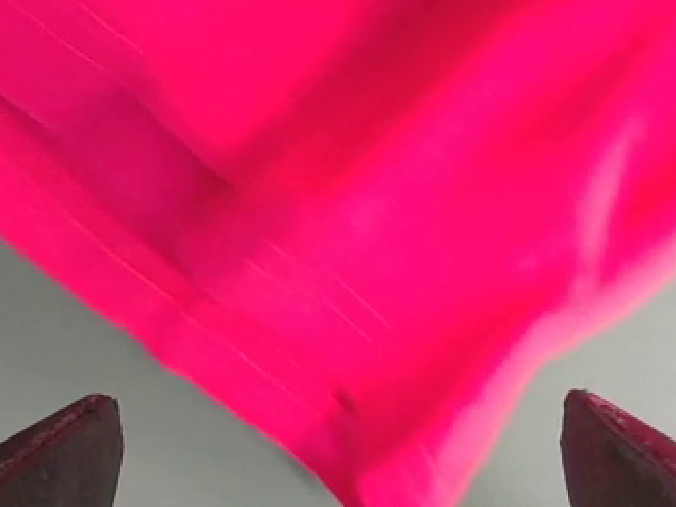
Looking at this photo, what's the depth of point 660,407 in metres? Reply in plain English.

It's 0.248 metres away.

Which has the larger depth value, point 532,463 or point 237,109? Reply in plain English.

My answer is point 532,463.

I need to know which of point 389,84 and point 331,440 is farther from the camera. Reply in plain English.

Point 331,440 is further away.

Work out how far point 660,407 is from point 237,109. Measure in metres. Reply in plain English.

They're about 0.175 metres apart.

